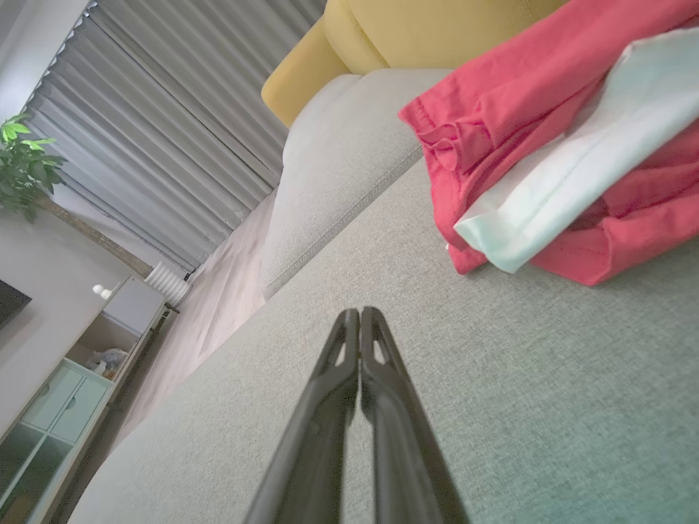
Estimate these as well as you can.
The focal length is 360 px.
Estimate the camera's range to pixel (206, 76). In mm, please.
3253 mm.
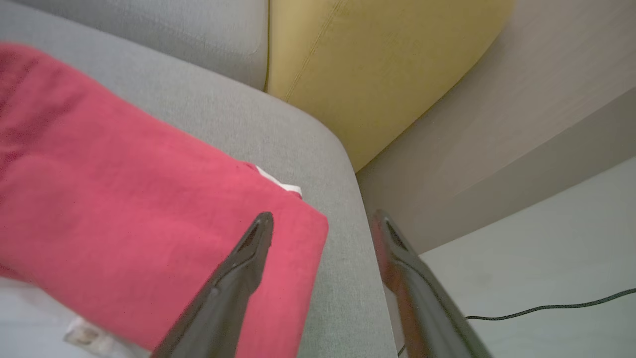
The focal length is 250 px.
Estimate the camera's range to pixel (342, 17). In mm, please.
354 mm.
